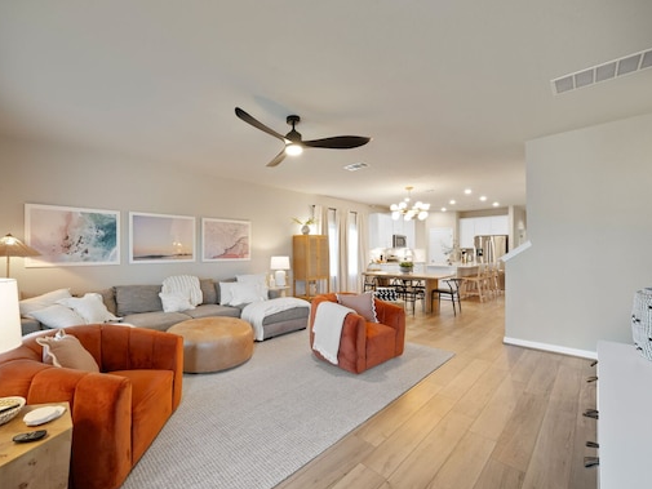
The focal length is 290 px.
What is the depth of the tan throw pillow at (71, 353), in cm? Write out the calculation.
Edge pixels: (36, 338), (99, 371)
Physical span ≈ 44.9 cm
Span in pixels = sqrt((99 - 36)^2 + (371 - 338)^2) = 71 px
Depth = focal length * physical span / span in pixels = 290 * 44.9 / 71 = 183.4 cm
